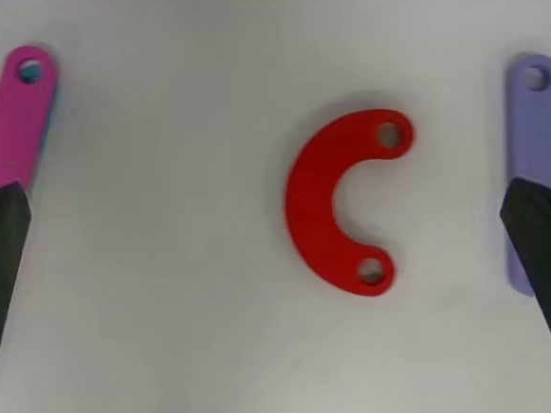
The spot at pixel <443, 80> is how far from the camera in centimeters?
Roughly 23.5 centimeters from the viewpoint.
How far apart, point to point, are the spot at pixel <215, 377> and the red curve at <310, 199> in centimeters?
Roughly 7.7 centimeters in a straight line.
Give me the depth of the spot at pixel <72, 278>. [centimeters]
Somewhere near 22.9 centimeters.
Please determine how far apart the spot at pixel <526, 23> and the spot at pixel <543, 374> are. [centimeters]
13.2 centimeters
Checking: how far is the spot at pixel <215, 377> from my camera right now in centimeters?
Maybe 23.1 centimeters.
